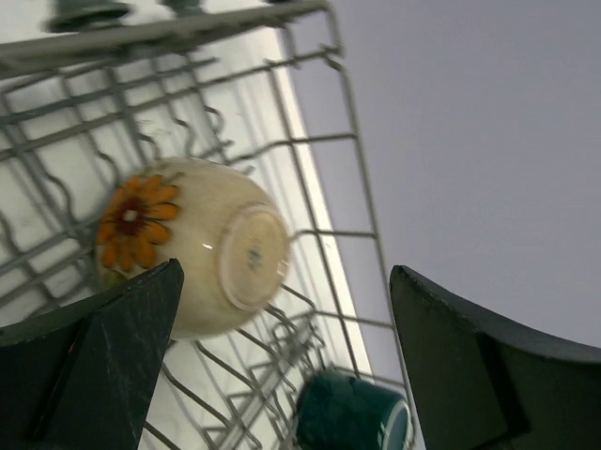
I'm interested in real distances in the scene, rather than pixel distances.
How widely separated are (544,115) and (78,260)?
32.7 centimetres

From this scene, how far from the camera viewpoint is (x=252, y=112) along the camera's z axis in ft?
1.02

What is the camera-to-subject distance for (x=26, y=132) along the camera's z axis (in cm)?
17.5

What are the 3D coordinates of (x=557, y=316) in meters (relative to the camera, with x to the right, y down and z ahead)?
(0.249, 0.086, 0.350)

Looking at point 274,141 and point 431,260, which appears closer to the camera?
point 274,141

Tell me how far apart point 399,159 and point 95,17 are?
279 millimetres

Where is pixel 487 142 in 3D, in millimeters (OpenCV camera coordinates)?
(156, -70, 301)

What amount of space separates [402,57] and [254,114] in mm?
131

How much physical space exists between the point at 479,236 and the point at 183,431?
11.85 inches

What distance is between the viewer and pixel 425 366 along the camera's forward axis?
0.11 meters

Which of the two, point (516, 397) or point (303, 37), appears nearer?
point (516, 397)

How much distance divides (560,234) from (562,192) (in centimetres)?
4.0

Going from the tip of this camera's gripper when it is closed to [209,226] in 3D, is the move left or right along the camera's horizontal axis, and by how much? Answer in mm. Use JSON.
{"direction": "left", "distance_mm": 38}

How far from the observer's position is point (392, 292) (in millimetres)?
146

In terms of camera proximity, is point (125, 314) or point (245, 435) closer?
point (125, 314)

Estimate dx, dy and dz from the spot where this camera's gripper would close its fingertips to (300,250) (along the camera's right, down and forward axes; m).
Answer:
(0.008, 0.006, 0.225)

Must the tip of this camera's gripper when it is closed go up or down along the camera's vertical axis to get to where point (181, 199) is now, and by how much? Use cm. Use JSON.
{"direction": "up", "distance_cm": 3.2}

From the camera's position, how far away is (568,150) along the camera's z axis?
0.28 m

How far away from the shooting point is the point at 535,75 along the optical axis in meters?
0.26

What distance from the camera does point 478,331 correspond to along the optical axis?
0.08m

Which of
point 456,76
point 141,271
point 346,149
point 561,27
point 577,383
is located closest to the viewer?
point 577,383

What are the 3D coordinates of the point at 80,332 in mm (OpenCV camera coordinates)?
(-50, 24, 83)

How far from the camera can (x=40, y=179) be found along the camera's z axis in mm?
180

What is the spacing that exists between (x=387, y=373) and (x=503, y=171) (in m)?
0.34

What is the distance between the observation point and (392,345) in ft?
1.61

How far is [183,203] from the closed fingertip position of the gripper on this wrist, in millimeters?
70

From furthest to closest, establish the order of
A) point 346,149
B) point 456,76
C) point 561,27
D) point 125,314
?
point 346,149
point 456,76
point 561,27
point 125,314
